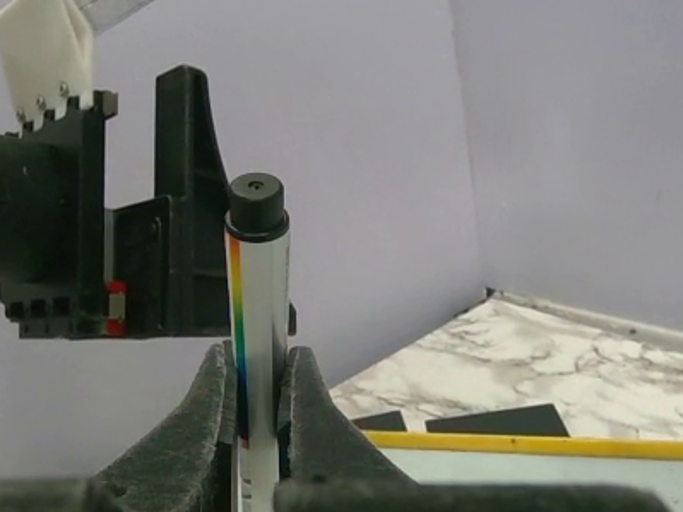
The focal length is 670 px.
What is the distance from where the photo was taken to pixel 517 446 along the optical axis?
0.227 metres

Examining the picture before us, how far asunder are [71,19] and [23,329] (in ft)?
0.409

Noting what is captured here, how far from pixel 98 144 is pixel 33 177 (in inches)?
1.04

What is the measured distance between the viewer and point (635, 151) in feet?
2.035

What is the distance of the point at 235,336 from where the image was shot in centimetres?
12.1

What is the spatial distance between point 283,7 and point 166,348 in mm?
318

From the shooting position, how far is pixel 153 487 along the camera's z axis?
7.3cm

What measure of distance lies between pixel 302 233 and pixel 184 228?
416 millimetres

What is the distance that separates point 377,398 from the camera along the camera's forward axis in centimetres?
61.2

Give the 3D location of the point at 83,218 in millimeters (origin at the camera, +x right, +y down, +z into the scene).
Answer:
(-94, -14, 238)

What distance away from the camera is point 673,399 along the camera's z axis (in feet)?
1.775

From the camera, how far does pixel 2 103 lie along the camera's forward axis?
0.468 m

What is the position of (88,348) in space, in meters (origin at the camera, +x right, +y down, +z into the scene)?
(-0.208, 0.076, 0.535)

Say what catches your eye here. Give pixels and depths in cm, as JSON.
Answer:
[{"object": "marker", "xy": [255, 310], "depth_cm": 11.6}]

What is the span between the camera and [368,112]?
0.675 m

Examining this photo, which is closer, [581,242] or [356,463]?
[356,463]

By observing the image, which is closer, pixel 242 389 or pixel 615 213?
pixel 242 389

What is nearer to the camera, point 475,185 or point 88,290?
point 88,290
